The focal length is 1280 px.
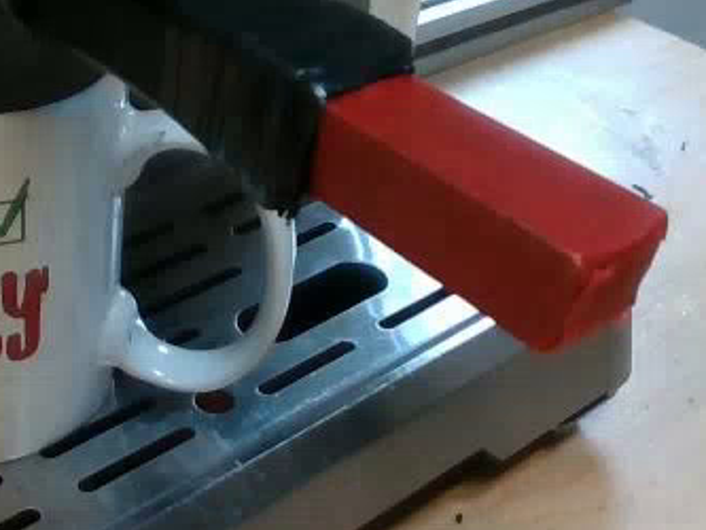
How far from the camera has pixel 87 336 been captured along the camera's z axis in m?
0.307

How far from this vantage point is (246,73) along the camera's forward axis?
0.184 m

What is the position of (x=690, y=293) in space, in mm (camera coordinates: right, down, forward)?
(132, 12, 523)

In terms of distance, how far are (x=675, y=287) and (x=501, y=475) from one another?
0.148 m

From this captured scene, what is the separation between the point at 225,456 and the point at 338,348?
0.194ft

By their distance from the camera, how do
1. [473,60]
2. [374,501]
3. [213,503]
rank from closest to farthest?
[213,503], [374,501], [473,60]

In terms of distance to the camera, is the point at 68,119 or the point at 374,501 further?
the point at 374,501

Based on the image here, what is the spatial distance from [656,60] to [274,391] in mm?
427

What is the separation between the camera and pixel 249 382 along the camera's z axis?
347 mm

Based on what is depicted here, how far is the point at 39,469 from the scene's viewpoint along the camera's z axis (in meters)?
0.307

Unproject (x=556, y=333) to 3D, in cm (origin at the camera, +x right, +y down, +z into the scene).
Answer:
(2.5, 0.9, 16.3)

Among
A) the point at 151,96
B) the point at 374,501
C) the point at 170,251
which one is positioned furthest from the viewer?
the point at 170,251

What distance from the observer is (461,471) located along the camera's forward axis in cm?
41.4

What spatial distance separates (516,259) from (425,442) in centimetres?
20.5

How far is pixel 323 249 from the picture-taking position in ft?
1.333

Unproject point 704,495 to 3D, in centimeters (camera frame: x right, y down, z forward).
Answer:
(11.3, 7.5, 42.2)

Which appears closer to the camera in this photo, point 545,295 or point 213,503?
point 545,295

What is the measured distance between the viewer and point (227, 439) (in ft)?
1.075

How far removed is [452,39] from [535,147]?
19.44 inches

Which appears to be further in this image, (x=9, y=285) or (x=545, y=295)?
(x=9, y=285)

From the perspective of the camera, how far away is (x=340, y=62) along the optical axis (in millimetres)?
185

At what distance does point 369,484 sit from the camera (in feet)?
1.151

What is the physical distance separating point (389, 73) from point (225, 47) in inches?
0.93
